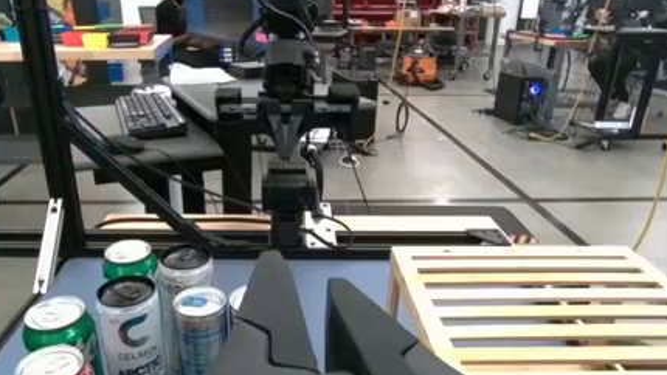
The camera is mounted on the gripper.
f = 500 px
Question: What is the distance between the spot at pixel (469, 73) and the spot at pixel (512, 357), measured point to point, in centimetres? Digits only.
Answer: 618.9

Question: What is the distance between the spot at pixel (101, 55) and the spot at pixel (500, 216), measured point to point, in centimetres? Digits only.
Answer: 241.9

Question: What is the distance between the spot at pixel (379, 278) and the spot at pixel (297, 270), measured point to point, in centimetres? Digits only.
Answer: 13.2

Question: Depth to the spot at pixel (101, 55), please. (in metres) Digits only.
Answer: 2.216

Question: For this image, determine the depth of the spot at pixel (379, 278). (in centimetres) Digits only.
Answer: 80.2

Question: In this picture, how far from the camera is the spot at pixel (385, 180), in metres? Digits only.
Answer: 3.715

